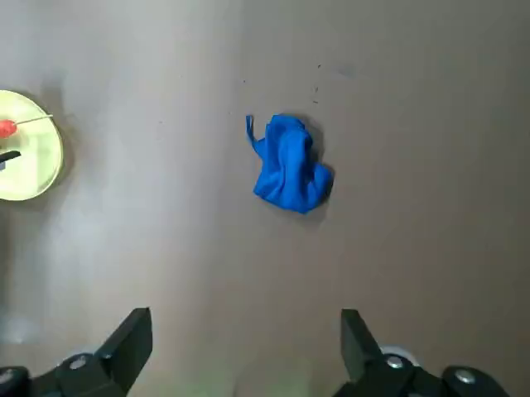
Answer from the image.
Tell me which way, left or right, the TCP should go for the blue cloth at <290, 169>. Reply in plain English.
In the photo, the blue cloth at <290, 169> is found to the right of the gripper.
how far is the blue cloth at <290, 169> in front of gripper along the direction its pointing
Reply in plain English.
Ignoring sideways offset, the blue cloth at <290, 169> is ahead of the fingertips along the approach axis by 0.360 m.
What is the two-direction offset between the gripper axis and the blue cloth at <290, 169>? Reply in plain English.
The alignment correction needed for the blue cloth at <290, 169> in gripper coordinates is 0.045 m right and 0.061 m up.
